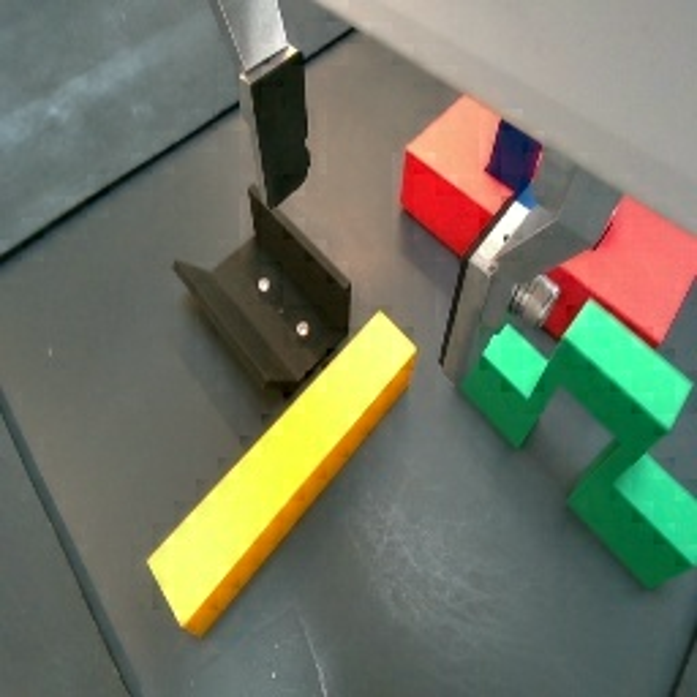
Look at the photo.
How far does point x=74, y=404 lie from the point of view of this shot? I need it in m.

~0.331 m

Which is farther away in this picture, point x=132, y=330 or point x=96, y=99?

point x=96, y=99

Which one is less deep in the scene, point x=246, y=284 or point x=170, y=619?

point x=170, y=619

depth from camera for point x=270, y=270
I need it in m.

~0.382 m

